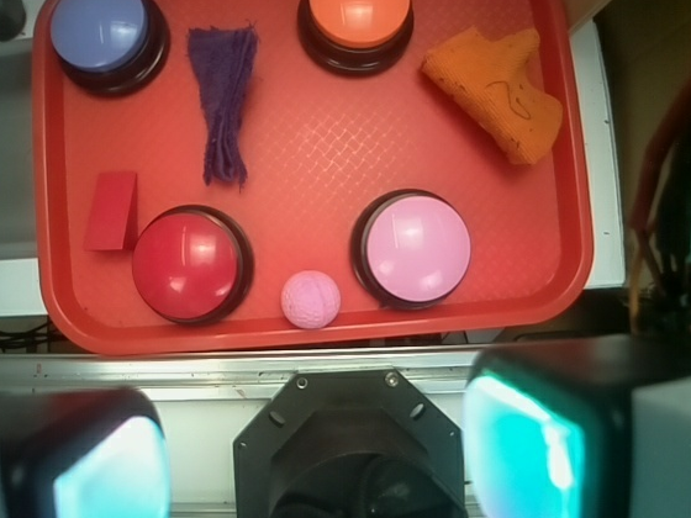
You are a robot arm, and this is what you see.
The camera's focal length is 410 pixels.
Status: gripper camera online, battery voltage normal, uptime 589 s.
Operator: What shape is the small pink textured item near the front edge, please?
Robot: Round, like a ball
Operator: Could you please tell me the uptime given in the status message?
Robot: 589 s
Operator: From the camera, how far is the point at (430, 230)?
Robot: 27.5 cm.
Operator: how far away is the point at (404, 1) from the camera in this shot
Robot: 27.2 cm.
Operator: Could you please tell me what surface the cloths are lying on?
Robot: They are lying on a red plastic tray with a textured surface.
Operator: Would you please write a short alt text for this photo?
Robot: Overhead view of colourful push buttons, cloths and a few small items, seen from a robot's gripper.
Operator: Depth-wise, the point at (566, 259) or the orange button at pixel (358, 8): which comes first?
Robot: The orange button at pixel (358, 8).
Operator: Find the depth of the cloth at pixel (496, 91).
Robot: 27.8 cm.
